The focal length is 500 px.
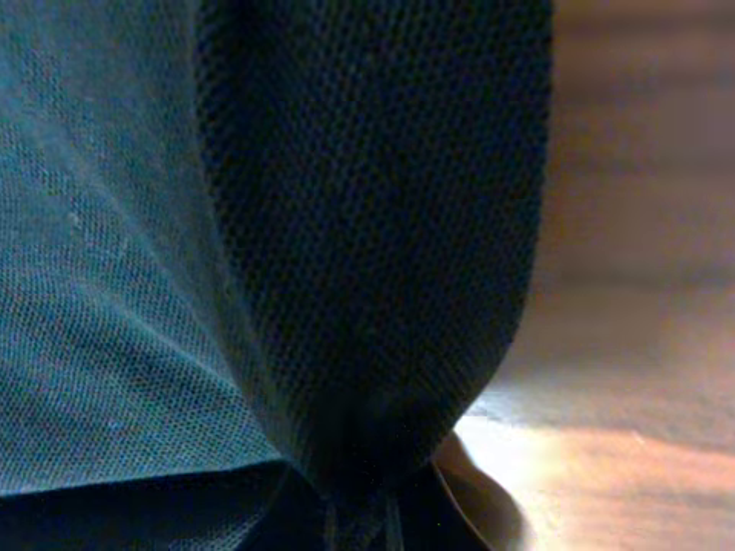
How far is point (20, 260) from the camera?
0.10 meters

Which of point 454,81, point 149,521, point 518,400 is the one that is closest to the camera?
point 454,81

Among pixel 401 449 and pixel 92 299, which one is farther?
pixel 92 299

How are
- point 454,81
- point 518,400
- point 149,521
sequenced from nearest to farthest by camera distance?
point 454,81
point 518,400
point 149,521

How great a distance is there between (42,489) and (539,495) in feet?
0.39

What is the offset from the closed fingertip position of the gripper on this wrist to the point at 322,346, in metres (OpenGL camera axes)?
(-0.006, 0.023, 0.016)

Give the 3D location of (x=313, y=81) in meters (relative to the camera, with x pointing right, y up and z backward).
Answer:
(-0.007, 0.026, -0.066)

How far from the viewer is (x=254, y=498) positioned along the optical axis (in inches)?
4.56

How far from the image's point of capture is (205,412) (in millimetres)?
107

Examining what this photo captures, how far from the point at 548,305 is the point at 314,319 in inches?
1.47

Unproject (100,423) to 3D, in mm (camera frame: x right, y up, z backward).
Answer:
(-62, -35, -115)

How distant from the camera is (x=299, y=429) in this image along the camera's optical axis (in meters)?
0.08

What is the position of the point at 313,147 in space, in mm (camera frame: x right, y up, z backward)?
(-8, 18, -70)

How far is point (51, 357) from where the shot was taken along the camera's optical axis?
0.11 m

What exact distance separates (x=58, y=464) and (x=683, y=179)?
144 millimetres

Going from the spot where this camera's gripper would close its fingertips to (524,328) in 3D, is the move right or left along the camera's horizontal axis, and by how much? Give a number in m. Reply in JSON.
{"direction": "right", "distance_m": 0.028}

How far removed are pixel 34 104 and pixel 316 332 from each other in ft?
0.20

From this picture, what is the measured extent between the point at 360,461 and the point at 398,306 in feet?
0.09

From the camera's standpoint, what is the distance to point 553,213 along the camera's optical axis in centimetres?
7.2

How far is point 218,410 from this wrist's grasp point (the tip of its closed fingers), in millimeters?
33

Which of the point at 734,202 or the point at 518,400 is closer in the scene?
the point at 734,202

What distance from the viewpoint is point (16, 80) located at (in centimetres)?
8.1

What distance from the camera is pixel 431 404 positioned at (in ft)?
0.28

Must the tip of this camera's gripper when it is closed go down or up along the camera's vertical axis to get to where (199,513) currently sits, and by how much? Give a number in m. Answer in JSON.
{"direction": "down", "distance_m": 0.023}

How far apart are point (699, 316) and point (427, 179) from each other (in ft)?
0.15

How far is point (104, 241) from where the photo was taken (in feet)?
0.30

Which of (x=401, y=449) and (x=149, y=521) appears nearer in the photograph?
(x=401, y=449)
